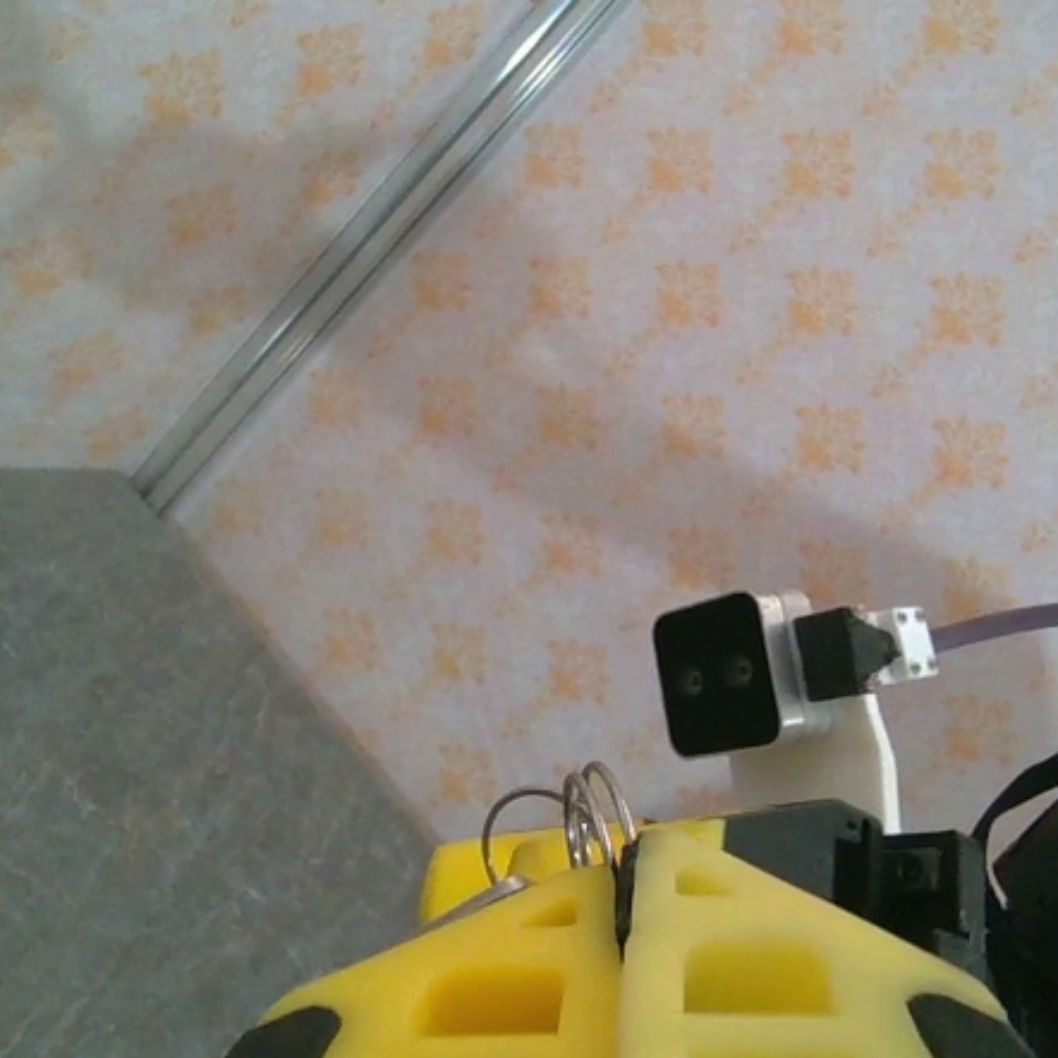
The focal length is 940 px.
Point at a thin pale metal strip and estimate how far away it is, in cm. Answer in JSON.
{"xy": [388, 219], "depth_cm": 68.8}
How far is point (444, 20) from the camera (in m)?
0.595
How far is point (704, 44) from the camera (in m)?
0.649
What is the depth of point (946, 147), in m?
0.615
